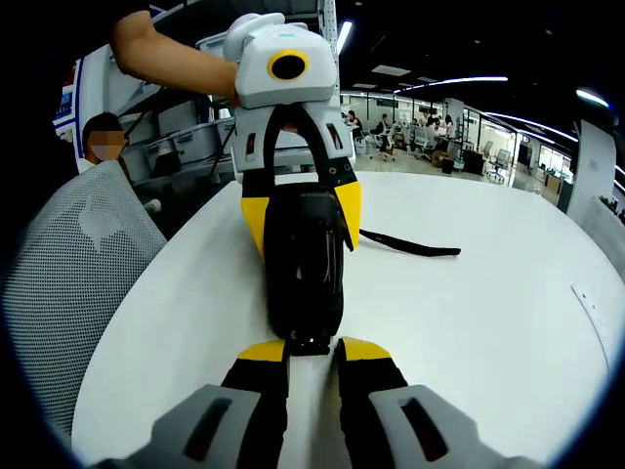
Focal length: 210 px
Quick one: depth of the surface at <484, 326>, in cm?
11.5 cm
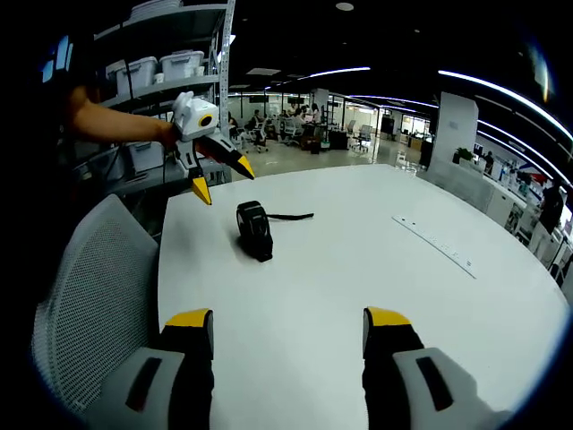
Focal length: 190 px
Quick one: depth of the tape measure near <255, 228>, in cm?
32.1 cm
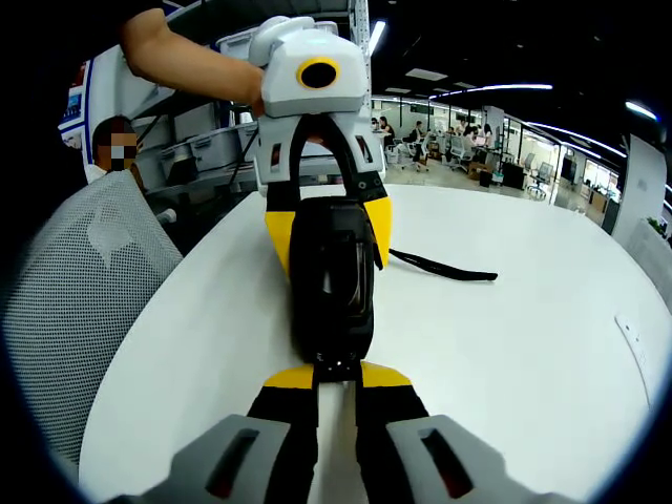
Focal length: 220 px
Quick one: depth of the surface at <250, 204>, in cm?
40.4 cm
